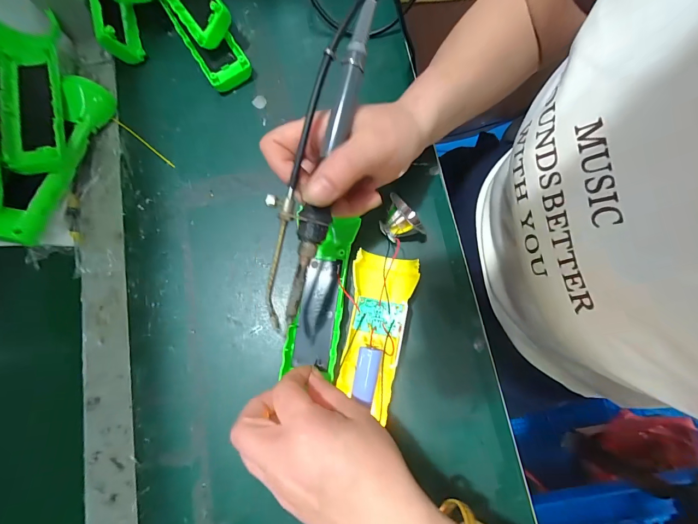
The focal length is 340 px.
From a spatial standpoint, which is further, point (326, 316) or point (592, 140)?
point (326, 316)

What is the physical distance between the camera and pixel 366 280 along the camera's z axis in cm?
29.8

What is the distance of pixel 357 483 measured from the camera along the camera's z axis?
0.178 metres

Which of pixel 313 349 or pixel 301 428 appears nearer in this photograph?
pixel 301 428

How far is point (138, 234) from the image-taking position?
0.310m

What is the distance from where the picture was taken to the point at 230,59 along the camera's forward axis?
34.0 centimetres

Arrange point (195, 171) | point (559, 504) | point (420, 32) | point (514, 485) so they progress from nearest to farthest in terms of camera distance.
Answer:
1. point (514, 485)
2. point (195, 171)
3. point (559, 504)
4. point (420, 32)

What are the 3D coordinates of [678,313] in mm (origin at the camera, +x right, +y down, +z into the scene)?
(154, 24, 157)

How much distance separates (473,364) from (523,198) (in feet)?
0.449

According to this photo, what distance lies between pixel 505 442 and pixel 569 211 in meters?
0.181

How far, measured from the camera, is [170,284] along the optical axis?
0.983 ft

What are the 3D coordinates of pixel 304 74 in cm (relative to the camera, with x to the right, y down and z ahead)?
(-4.6, -19.5, 34.9)

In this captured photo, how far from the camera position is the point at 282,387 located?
22.3 cm

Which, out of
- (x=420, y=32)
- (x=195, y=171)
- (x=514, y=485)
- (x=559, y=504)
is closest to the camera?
(x=514, y=485)

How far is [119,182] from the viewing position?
1.054ft

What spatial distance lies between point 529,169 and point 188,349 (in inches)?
11.74

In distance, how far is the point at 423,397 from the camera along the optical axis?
0.891 ft

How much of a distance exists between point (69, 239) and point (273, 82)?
0.245 m

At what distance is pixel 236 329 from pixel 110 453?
138mm

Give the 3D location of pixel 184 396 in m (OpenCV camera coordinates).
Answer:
(-0.138, 0.113, 0.280)

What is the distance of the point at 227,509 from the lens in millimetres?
262

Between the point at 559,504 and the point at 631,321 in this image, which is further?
the point at 559,504

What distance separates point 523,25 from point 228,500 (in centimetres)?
45.0
